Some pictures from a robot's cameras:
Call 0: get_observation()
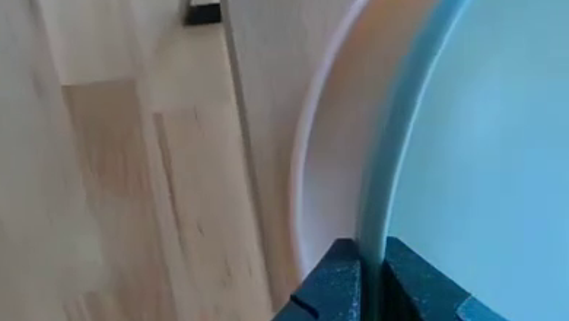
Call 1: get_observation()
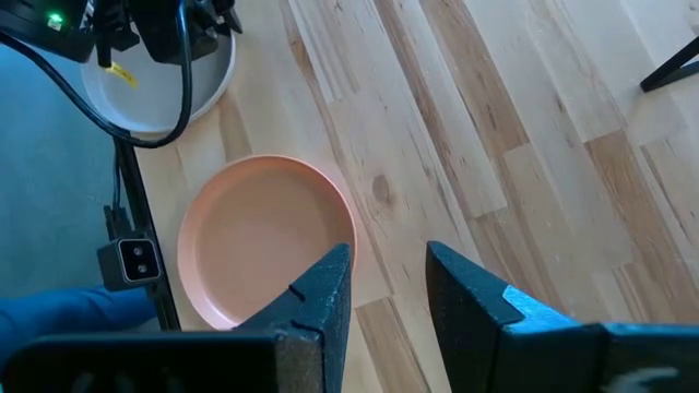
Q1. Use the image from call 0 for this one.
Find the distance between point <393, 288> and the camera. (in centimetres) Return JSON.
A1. {"result_cm": 8.0}

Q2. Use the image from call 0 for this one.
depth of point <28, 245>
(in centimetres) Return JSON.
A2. {"result_cm": 27.4}

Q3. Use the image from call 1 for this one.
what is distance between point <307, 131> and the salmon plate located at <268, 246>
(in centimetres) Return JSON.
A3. {"result_cm": 12.9}

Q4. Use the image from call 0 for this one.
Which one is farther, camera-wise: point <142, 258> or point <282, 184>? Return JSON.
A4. {"result": "point <142, 258>"}

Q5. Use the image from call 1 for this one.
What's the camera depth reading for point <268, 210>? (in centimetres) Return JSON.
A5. {"result_cm": 37.5}

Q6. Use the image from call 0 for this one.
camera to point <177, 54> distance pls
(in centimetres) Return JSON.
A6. {"result_cm": 28.3}

